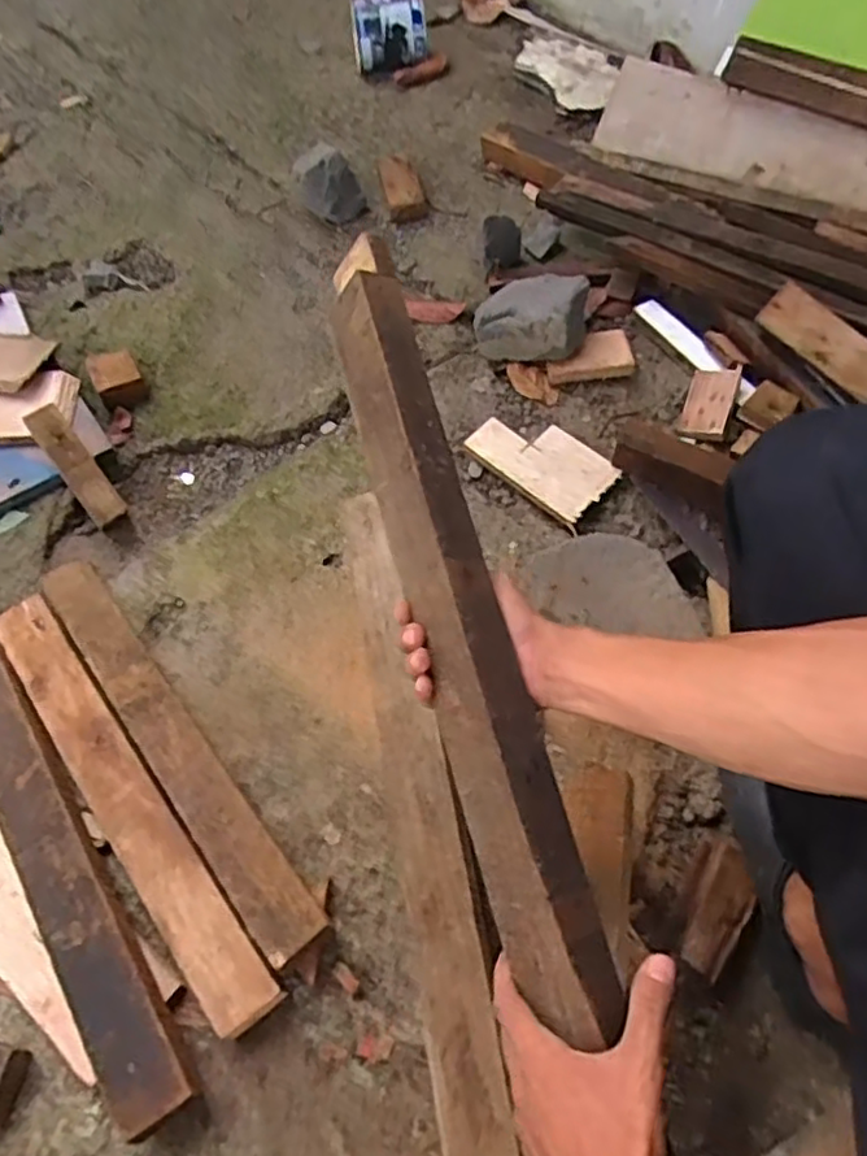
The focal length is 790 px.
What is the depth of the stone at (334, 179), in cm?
123.8
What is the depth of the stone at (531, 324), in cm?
105.4
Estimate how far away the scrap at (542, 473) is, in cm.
98.7
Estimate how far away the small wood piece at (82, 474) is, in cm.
96.4
